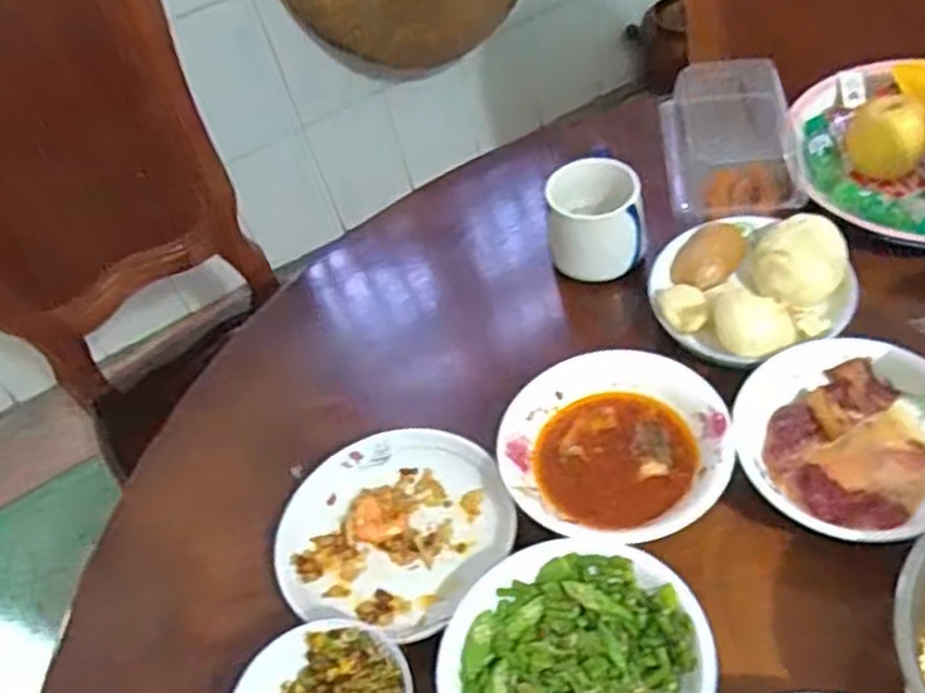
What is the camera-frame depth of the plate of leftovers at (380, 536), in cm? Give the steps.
Opposite edges: (274, 536), (516, 536)
Physical span across the line of sight ≈ 18.5 cm
Span in the image = 516 - 274 = 242 px
Focal length ≈ 830 px
Depth = focal length × physical span / span in the image = 830 × 18.5 / 242 = 63.5 cm
